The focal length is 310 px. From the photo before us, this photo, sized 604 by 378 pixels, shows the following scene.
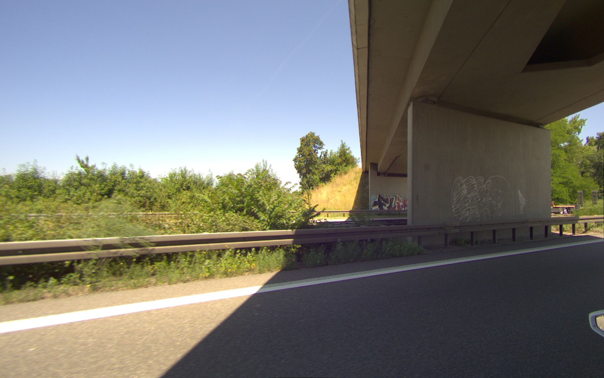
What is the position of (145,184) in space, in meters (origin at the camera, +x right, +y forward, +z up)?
(-14.19, 27.61, 0.60)

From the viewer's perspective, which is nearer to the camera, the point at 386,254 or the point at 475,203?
the point at 386,254

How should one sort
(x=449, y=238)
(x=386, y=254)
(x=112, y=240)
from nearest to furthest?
(x=112, y=240) < (x=386, y=254) < (x=449, y=238)

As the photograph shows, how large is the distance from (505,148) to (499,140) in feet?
2.08

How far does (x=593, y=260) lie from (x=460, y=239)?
144 inches

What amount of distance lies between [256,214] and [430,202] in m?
5.93

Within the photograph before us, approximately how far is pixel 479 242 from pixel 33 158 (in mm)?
32654

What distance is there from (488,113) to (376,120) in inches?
251

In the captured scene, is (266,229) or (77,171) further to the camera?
(77,171)

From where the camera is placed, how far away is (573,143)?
7382 cm

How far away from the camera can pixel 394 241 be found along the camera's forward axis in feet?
27.6

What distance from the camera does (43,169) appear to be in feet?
87.5

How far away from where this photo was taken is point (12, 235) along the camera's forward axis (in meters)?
4.43

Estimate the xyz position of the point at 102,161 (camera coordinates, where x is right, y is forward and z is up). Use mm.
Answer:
(-17740, 27269, 2508)

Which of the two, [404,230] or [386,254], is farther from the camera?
[404,230]

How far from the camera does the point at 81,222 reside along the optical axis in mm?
5894

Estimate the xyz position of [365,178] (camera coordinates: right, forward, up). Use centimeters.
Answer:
(902, 4552, 180)

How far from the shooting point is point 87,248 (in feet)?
15.6

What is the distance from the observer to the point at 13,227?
4520 millimetres

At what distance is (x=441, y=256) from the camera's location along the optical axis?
7225 mm

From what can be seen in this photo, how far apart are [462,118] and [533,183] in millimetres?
5655

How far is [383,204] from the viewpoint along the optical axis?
126ft

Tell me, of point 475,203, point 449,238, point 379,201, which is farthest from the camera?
point 379,201
